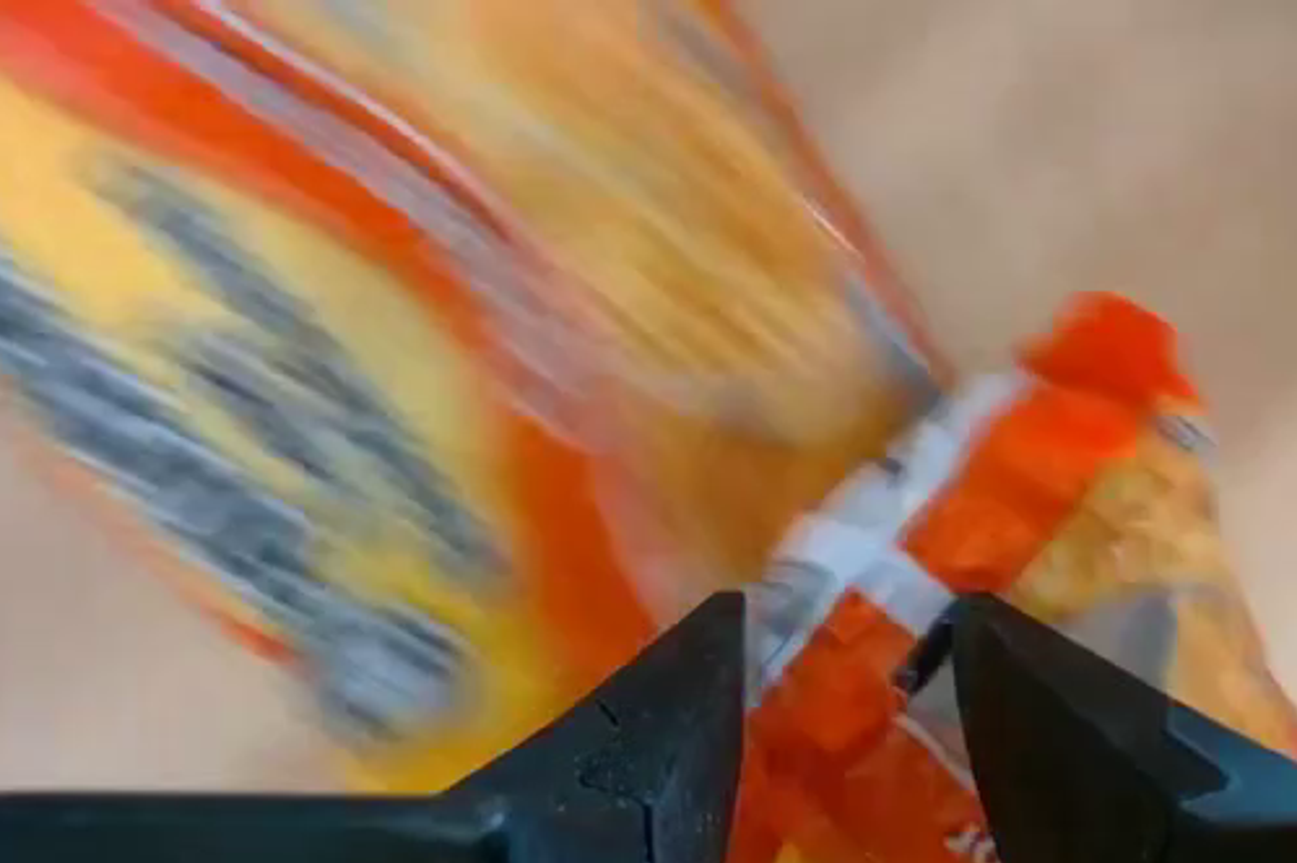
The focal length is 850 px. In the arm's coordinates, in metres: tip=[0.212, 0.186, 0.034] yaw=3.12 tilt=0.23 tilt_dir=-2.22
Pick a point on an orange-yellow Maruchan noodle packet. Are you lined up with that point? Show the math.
Orange-yellow Maruchan noodle packet: pixel (1035, 497)
Spot straight below the gripper: (846, 625)
Error right in the image ≈ 0.026 m
Error up in the image ≈ 0.016 m
Image right, in the arm's axes = (cos(yaw), sin(yaw)) = (cos(3.12), sin(3.12)) = (-1.000, 0.022)
Image up, in the arm's axes = (-sin(yaw), cos(yaw)) = (-0.022, -1.000)
Move = error right · image right + error up · image up = 0.026 · (-1.000, 0.022) + 0.016 · (-0.022, -1.000) = (-0.026, -0.015) m
Goal = tip + move = (0.212, 0.186) + (-0.026, -0.015) = (0.186, 0.171) m
Distance to move = √((-0.026)² + (-0.015)²) = 0.030 m
Lined up (within 0.02 m)? 0.030 ≥ 0.02, so no
